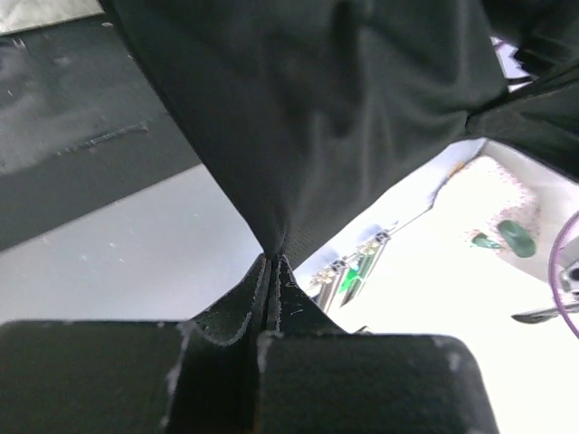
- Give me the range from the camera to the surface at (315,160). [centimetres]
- 22.1 centimetres.
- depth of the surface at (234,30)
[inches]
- 7.6 inches.
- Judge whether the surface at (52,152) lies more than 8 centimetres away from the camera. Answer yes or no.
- Yes.
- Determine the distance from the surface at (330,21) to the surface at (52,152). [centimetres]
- 18.3 centimetres.
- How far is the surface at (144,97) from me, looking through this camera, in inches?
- 8.5 inches.
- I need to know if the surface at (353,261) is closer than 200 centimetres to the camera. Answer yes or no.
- Yes.
